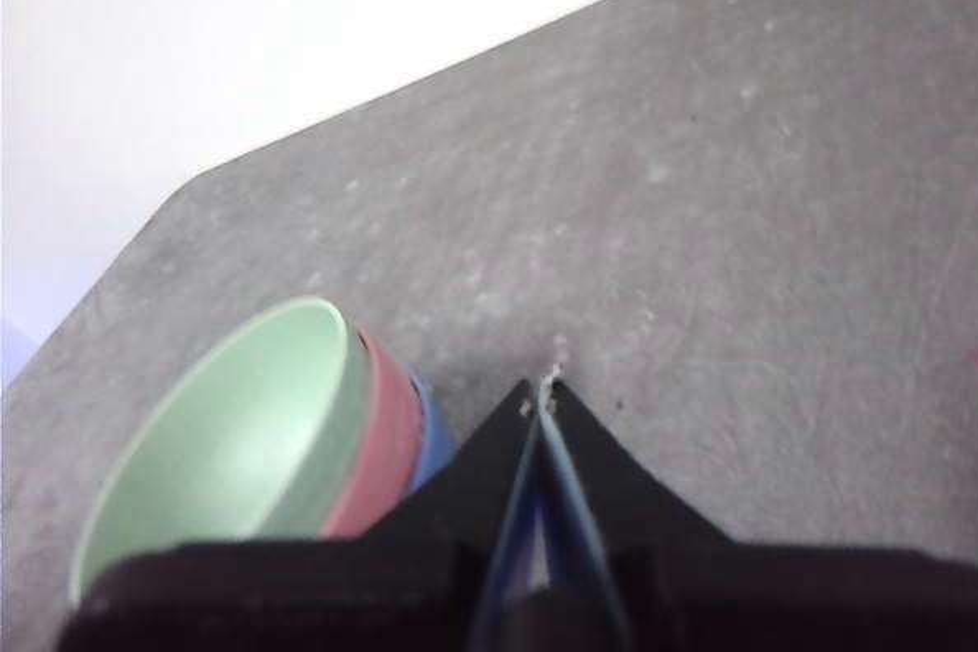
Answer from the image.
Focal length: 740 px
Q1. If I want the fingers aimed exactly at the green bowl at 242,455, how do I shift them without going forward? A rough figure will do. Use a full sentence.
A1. In its own frame, the gripper should go toward the green bowl at 242,455 by 0.15 m to the left and 0.16 m down.

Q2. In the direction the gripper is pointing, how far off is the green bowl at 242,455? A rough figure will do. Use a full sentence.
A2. The along-axis distance from the fingertips to the green bowl at 242,455 works out to 0.20 m.

